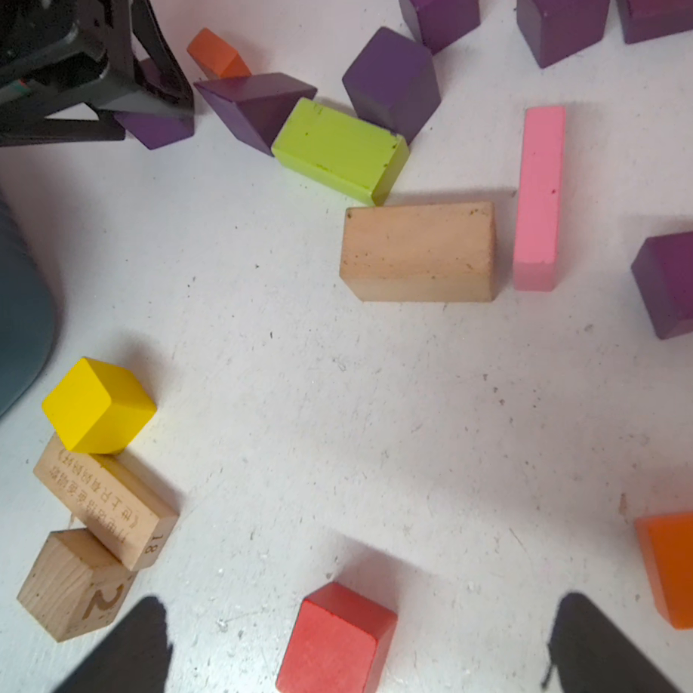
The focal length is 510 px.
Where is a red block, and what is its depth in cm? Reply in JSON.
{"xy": [338, 657], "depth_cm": 17.5}
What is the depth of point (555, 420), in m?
0.199
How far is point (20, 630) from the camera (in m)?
0.249
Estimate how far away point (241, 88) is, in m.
0.245
